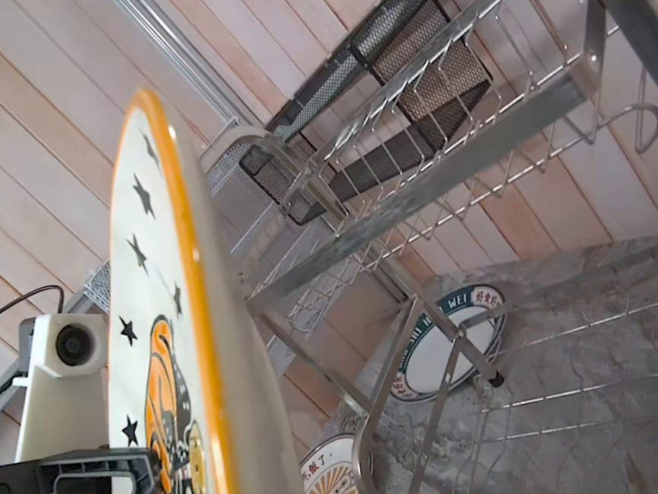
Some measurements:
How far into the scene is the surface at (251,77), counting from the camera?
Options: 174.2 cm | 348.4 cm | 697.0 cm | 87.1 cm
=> 87.1 cm
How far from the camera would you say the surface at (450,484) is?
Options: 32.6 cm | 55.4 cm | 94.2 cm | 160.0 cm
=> 55.4 cm
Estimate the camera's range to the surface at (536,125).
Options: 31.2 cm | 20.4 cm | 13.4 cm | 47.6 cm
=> 20.4 cm
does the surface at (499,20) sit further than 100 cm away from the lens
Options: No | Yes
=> No
